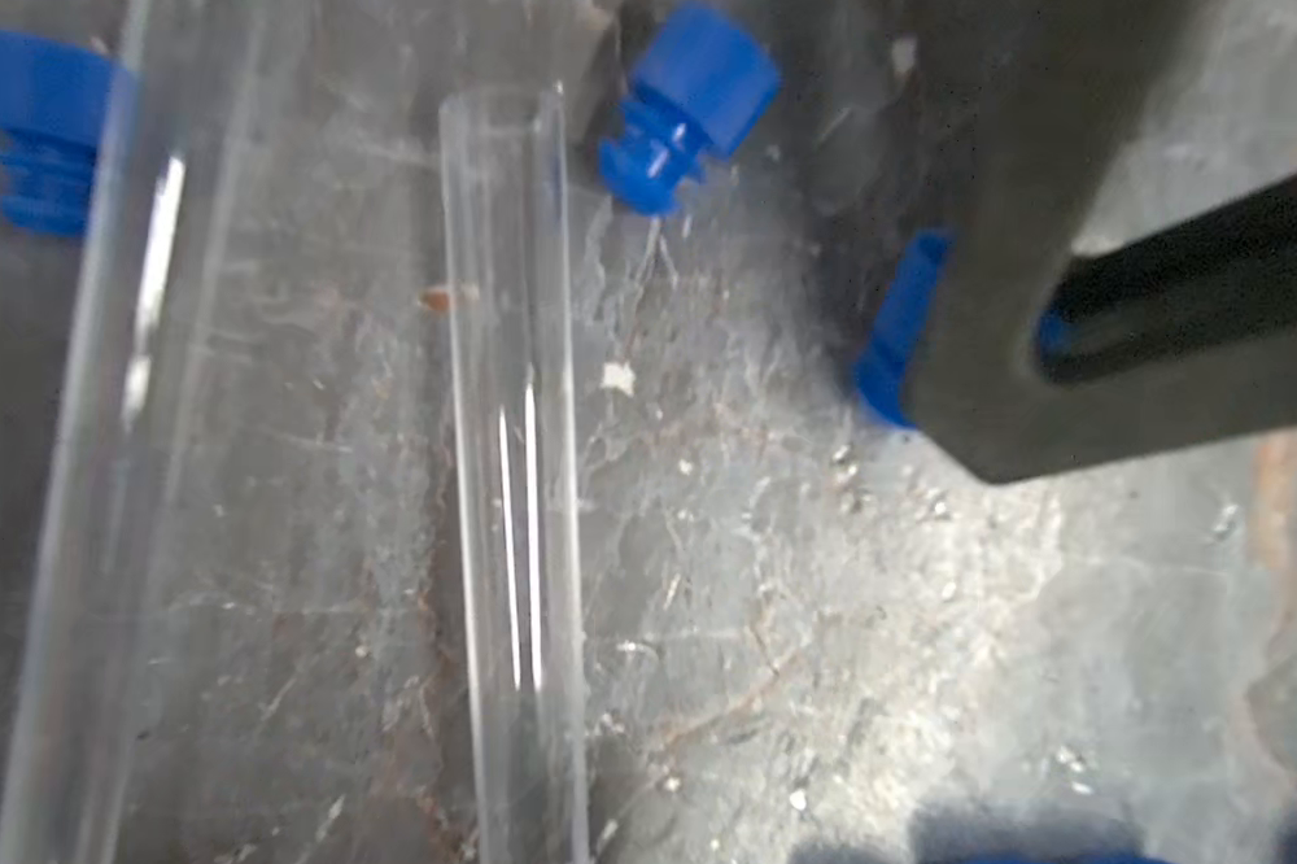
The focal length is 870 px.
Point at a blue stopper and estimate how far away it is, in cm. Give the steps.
Position in the image: (707, 82)
Edge pixels: (629, 78), (733, 152)
Span in the image = sqrt((733 - 629)**2 + (152 - 78)**2) = 128 px
Actual span ~ 1.5 cm
Distance = focal length * actual span / span in the image = 870 * 1.5 / 128 = 10.2 cm
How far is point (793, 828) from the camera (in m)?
0.118
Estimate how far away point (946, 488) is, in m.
0.115
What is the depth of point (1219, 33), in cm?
11.0
